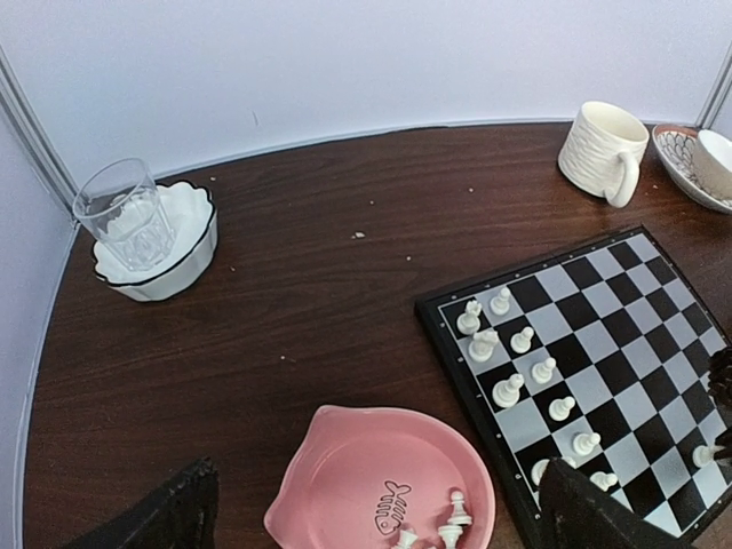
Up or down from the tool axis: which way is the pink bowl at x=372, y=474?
down
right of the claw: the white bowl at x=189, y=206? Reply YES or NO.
NO
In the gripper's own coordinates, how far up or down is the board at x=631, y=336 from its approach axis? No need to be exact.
7 centimetres down
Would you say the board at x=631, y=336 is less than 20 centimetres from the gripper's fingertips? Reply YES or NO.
NO
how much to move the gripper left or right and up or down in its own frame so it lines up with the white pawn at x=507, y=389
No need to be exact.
8 centimetres to the right / 8 centimetres down
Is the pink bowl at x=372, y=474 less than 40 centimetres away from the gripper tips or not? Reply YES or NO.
YES
